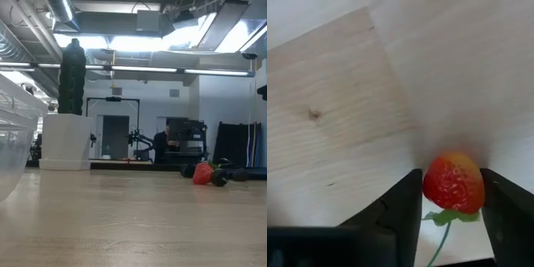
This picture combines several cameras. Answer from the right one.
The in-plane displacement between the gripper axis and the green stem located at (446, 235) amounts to 0.3 cm to the right and 4.2 cm down.
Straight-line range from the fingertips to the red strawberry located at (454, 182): 1.8 cm.
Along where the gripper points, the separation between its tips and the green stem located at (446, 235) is 0.9 cm.
